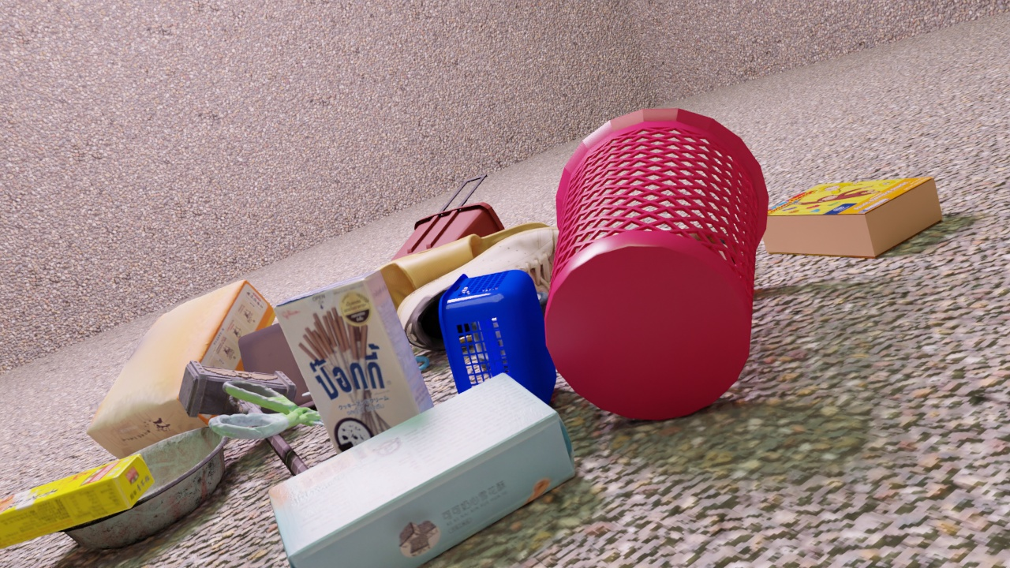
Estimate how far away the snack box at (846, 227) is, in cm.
67.8
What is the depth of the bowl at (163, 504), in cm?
63.8
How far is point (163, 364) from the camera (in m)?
0.795
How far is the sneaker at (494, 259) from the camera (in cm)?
78.2
